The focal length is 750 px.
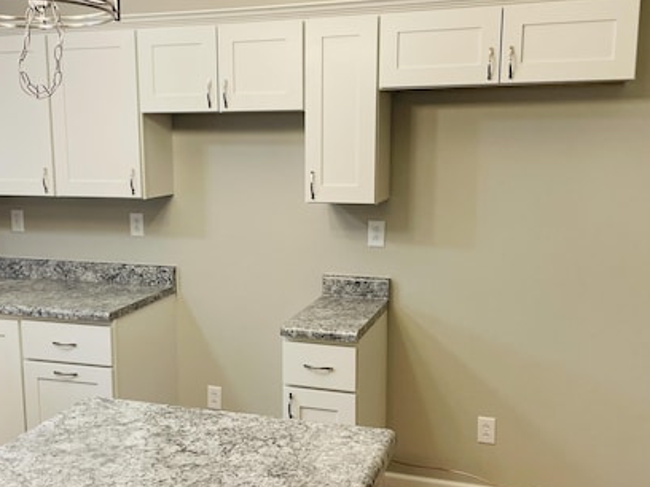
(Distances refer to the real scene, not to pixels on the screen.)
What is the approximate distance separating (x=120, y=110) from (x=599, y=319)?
2.27 meters

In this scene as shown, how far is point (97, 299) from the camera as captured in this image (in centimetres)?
339

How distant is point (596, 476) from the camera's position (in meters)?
3.35

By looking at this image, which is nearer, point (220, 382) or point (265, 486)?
point (265, 486)

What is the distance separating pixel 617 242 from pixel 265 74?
1.61 m

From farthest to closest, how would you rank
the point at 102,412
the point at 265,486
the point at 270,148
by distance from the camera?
the point at 270,148
the point at 102,412
the point at 265,486

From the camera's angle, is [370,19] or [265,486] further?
[370,19]

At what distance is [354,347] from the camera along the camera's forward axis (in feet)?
9.57

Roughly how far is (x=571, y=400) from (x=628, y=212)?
0.83 meters

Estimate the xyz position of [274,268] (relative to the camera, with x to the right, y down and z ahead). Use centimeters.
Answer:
(-24, 12, 359)

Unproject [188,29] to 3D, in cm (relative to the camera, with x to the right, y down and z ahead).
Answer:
(-59, -93, 325)

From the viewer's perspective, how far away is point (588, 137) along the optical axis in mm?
3173

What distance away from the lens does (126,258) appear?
377 cm

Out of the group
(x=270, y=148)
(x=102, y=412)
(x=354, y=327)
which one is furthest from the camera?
(x=270, y=148)

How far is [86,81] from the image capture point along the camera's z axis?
11.1ft

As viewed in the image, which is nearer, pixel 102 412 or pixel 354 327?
pixel 102 412

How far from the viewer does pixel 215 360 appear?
3742 millimetres

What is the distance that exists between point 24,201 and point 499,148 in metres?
2.39

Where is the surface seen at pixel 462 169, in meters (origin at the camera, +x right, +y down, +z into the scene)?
(0.59, -0.32, 3.31)

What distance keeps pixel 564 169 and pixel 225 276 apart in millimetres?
1606

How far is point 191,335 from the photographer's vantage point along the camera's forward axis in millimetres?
3752

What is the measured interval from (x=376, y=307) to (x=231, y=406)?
0.98 meters

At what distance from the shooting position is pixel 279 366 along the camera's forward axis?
12.0ft
